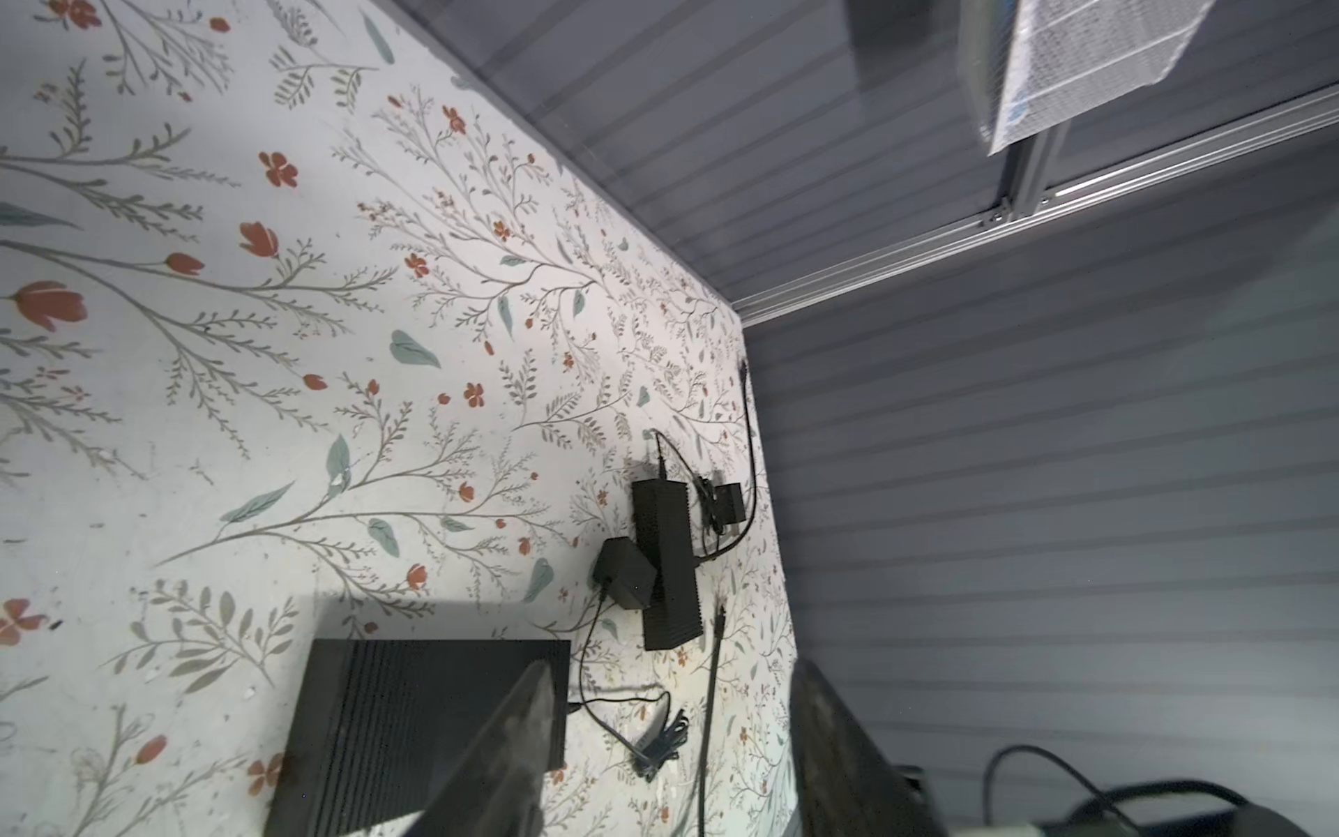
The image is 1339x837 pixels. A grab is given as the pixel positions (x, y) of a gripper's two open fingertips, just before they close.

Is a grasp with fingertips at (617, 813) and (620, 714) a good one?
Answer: No

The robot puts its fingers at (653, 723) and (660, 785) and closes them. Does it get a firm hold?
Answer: Yes

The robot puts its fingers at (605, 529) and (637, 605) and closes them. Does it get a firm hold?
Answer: Yes

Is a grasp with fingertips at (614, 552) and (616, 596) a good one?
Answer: No

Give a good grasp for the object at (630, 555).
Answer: [[614, 525], [618, 625]]

